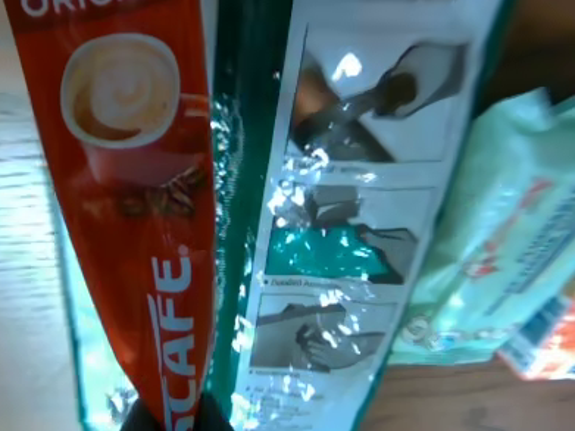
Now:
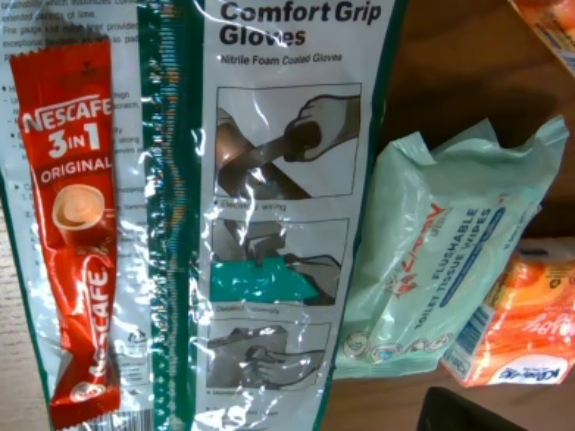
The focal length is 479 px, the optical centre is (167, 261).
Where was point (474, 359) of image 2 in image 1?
[539, 352]
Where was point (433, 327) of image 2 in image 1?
[503, 315]
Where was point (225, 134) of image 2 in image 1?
[308, 82]
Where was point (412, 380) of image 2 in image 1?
[464, 369]
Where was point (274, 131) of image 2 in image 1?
[365, 81]
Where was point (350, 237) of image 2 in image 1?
[432, 210]
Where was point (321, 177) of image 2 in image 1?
[411, 138]
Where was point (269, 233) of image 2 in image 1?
[343, 199]
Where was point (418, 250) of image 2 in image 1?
[508, 229]
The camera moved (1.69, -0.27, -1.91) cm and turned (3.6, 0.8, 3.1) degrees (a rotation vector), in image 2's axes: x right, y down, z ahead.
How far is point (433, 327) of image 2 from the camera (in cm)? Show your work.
Same point in image 1: (503, 315)
Lens distortion: small
Without the rotation = (503, 315) rotated by (-3.6, -0.8, -3.1) degrees = (499, 327)
Parallax in x = 499 - 433 = 66 px
Pixels from centre = 499 - 167 = 332 px
Depth = (focal length · move right - pixels from centre · move ahead) / parallax = (479 · 1.69 - 332 · (-1.91)) / 66 = (809.51 - (-634.12)) / 66 = 1443.63 / 66 = 21.9 cm
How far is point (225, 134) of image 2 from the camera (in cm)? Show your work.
Same point in image 1: (308, 82)
Lens distortion: small
Without the rotation = (308, 82) rotated by (-3.6, -0.8, -3.1) degrees = (289, 109)
Parallax in x = 289 - 225 = 64 px
Pixels from centre = 289 - 167 = 122 px
Depth = (focal length · move right - pixels from centre · move ahead) / parallax = (479 · 1.69 - 122 · (-1.91)) / 64 = (809.51 - (-233.02)) / 64 = 1042.53 / 64 = 16.3 cm
